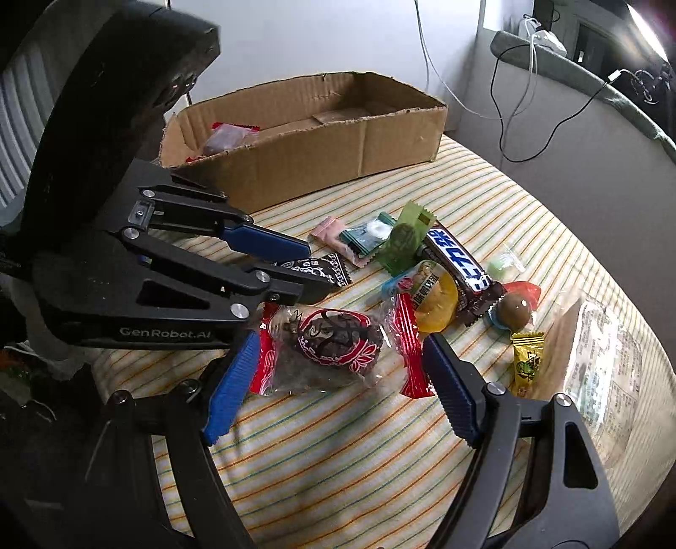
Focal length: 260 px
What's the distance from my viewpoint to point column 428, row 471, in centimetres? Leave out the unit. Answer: 9.4
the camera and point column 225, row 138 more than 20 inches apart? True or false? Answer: False
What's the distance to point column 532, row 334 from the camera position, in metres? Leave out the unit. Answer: 0.123
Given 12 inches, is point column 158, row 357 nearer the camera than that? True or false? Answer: True
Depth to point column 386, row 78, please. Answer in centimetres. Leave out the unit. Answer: 25.6
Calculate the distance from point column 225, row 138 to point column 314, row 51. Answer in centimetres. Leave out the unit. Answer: 23.5
